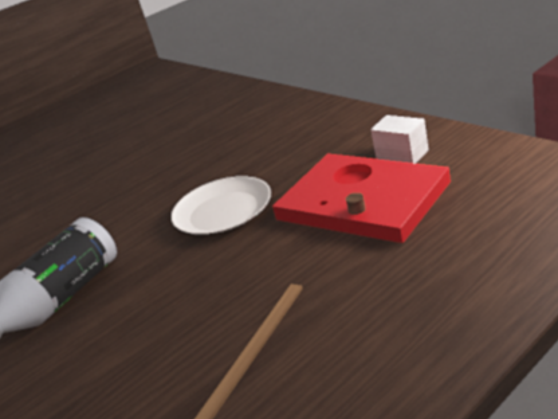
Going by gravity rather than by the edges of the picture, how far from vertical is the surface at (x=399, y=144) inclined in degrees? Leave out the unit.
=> 0
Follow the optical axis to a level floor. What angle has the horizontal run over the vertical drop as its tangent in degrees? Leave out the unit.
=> 59
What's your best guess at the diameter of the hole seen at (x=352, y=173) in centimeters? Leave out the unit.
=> 5.2
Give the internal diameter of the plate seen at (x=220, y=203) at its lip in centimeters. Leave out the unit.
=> 13.3
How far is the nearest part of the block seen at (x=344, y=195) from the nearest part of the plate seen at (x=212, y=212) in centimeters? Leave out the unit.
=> 1.8
